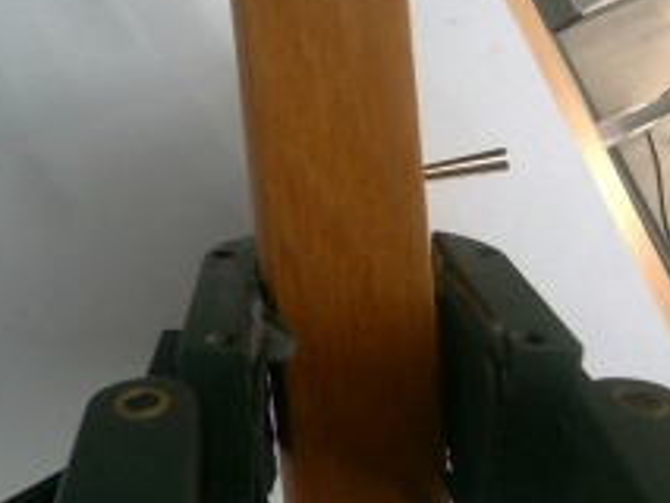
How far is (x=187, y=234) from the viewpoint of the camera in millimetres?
231

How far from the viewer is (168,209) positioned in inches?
9.01

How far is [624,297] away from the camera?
37.0cm

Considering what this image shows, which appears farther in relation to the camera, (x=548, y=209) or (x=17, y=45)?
(x=548, y=209)

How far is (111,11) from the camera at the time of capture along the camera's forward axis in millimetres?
236

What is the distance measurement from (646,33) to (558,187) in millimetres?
1891

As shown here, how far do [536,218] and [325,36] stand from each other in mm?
279

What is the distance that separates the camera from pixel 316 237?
8.7 centimetres

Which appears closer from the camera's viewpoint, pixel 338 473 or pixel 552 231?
pixel 338 473

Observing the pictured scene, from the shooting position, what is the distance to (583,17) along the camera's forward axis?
1736mm

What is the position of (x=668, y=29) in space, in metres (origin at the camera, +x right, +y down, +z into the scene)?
(0.980, -0.655, 2.075)

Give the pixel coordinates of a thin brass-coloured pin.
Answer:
(467,161)

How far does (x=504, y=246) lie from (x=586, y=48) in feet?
5.371

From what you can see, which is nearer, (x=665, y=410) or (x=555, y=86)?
(x=665, y=410)

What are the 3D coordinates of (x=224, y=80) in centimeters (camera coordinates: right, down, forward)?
(-4.2, -6.5, 25.7)

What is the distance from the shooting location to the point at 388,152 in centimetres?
8.7

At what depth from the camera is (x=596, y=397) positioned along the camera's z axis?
0.074 meters

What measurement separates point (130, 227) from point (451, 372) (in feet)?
0.506
